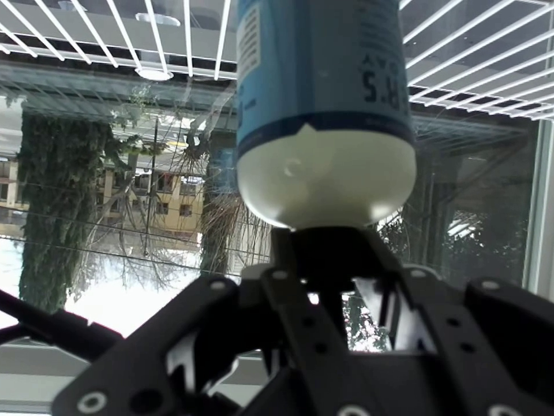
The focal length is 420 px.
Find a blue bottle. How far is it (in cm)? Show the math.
Location: (322, 75)
Edge pixels: (237, 114), (410, 114)
Size in pixels = 410 - 237 = 173 px
Physical size ≈ 6.2 cm
Depth = focal length × physical size / size in pixels = 420 × 6.2 / 173 = 15.1 cm
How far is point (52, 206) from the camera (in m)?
0.48
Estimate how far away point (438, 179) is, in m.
0.53
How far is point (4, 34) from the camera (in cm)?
37.5
